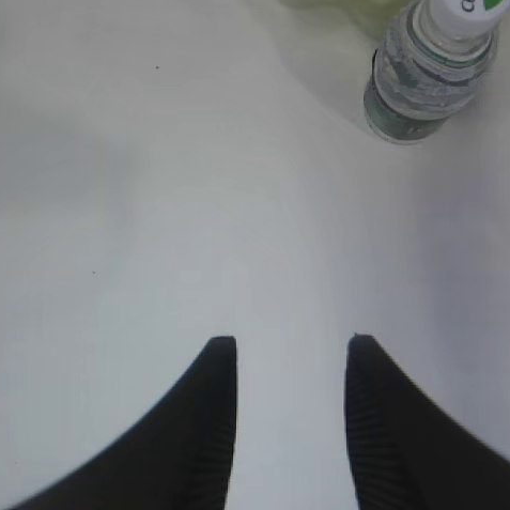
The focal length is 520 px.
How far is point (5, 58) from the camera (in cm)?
41.3
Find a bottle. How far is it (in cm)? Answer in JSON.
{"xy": [433, 60], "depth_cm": 25.1}
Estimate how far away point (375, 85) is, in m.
0.312
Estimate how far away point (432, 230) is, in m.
0.383
